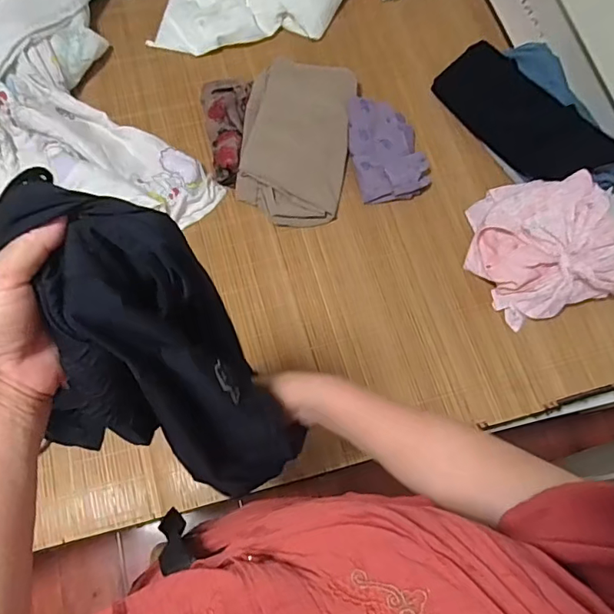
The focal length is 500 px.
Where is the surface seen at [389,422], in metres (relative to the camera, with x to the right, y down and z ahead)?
(0.071, 0.099, 0.430)

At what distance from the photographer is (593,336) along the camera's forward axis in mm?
977

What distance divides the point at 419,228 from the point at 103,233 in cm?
83.1

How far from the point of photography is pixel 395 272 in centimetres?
101.1

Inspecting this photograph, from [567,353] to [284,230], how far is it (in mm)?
581

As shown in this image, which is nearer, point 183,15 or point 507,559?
point 507,559

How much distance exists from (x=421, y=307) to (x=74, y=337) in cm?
77.9

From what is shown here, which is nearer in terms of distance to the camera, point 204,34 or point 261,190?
point 261,190

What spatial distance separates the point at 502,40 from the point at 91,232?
3.897 feet

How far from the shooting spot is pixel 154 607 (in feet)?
0.87

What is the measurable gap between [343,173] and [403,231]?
0.561ft

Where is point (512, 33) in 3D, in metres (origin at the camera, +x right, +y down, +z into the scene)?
(0.483, -0.643, 1.262)

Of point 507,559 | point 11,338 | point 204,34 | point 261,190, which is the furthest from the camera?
point 204,34

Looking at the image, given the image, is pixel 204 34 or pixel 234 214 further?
pixel 204 34

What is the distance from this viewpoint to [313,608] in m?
0.23

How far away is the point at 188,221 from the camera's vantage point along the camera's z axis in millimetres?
988

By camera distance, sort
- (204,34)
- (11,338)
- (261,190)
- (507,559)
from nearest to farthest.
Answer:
(507,559), (11,338), (261,190), (204,34)

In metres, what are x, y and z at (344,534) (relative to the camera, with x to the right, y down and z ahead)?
(0.022, 0.132, 0.285)

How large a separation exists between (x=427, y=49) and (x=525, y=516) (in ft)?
3.68

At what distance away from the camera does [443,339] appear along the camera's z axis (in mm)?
958

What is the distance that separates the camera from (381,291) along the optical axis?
0.99 m

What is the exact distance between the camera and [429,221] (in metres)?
1.05

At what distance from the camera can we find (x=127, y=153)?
1.00m
